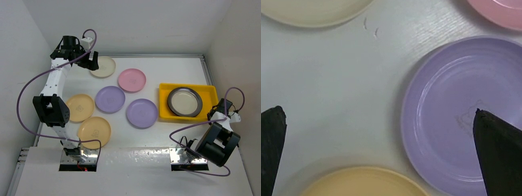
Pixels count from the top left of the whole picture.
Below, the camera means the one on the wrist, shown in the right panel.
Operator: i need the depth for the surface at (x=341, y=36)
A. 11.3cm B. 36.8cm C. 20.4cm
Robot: B.
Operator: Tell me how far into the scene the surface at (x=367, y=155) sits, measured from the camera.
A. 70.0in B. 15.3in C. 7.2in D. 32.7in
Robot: B.
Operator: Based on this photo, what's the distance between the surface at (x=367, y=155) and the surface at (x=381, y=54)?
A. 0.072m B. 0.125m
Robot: B.
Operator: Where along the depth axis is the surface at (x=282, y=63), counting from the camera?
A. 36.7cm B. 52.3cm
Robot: A.
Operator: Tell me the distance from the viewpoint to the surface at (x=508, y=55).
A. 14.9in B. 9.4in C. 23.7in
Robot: A.
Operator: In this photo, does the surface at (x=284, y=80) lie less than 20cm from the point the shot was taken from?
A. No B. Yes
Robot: A.
